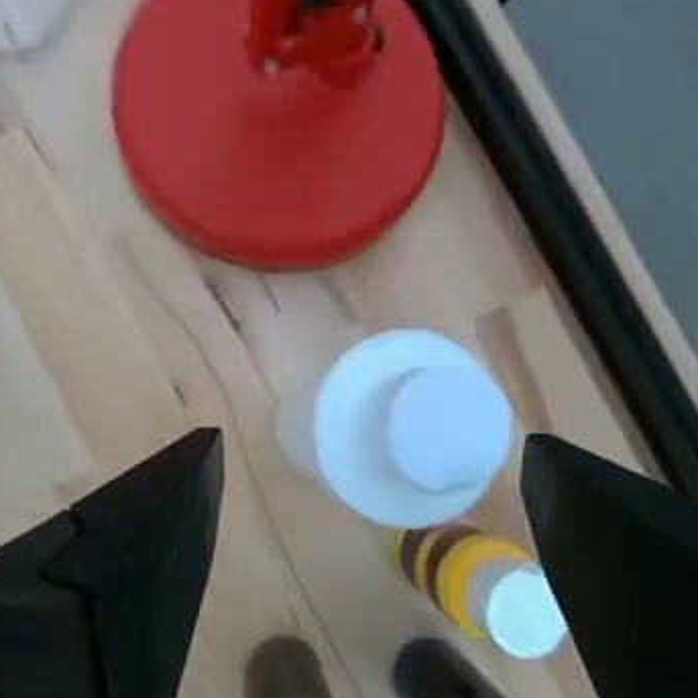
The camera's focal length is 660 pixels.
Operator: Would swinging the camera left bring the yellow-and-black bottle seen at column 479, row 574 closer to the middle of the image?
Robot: No
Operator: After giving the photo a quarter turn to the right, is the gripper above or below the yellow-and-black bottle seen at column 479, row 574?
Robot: Above
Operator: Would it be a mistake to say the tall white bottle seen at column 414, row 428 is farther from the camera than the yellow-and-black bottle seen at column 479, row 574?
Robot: Yes
